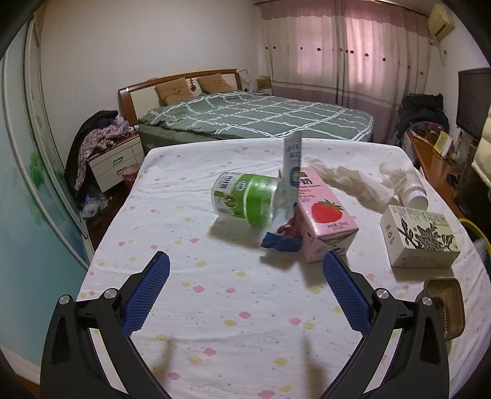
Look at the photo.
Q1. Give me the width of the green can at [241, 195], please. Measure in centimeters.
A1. Around 5.0 cm, I'd say.

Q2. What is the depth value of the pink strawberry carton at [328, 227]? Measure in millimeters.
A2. Somewhere near 157 mm.

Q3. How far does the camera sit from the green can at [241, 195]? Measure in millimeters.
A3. Depth: 197 mm.

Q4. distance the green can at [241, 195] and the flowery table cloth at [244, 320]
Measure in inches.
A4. Close to 4.8 in.

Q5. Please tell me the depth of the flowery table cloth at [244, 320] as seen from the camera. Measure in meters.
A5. Maybe 0.135 m.

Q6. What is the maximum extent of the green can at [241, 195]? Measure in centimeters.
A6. Best guess, 7.0 cm.

